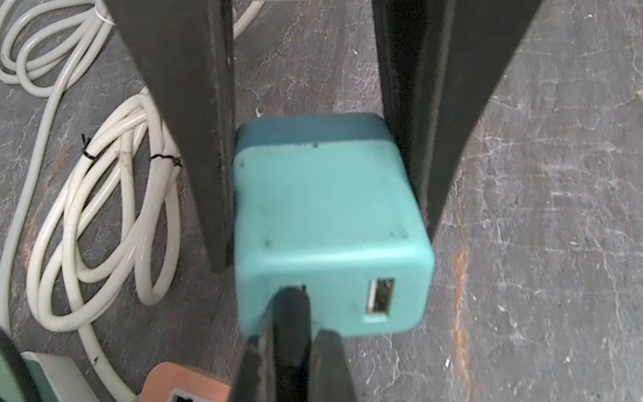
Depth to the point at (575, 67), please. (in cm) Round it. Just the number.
28
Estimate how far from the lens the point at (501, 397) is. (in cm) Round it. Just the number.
24
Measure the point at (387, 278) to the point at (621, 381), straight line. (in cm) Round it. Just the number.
17
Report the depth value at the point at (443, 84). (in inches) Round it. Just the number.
4
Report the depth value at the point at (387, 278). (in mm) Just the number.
107
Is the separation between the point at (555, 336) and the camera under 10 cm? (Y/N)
N
